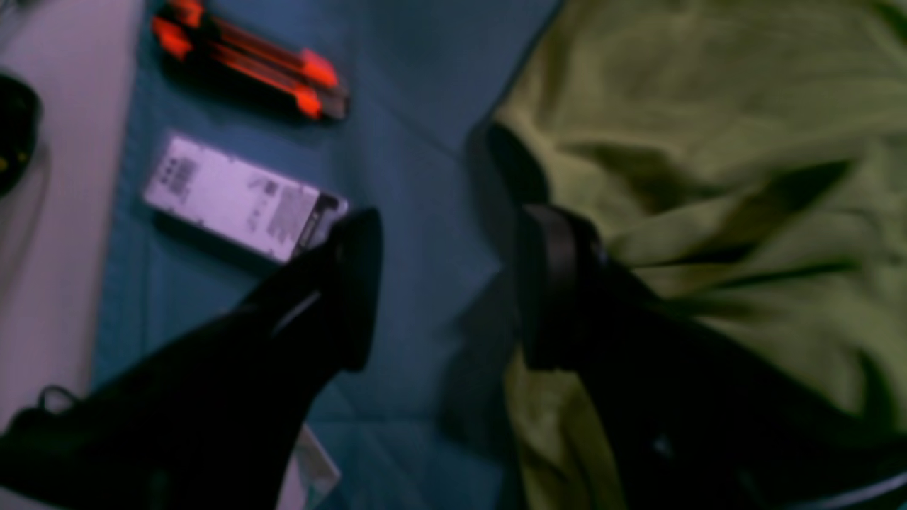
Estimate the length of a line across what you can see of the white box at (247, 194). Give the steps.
Actual span ≈ 4.8 cm
Endpoints: (229, 241), (259, 165)
Span in the image = sqrt((259 - 229)^2 + (241 - 165)^2) = 82 px
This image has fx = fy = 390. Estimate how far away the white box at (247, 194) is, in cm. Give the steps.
Distance = focal length * actual span / span in the image = 390 * 4.8 / 82 = 22.8 cm
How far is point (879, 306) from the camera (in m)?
0.161
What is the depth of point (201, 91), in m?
0.256
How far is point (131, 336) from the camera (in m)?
0.238
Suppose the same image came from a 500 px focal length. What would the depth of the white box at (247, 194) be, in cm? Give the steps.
Distance = focal length * actual span / span in the image = 500 * 4.8 / 82 = 29.3 cm
